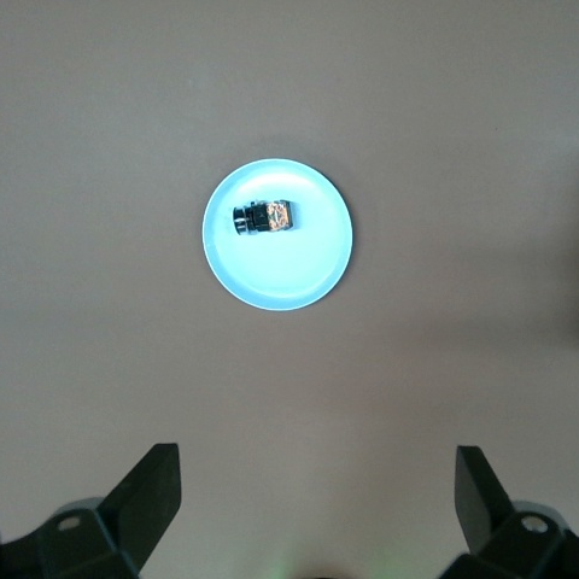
Compute the distance from the fingertips to the blue plate located at 280,270. Answer: 17.6 in
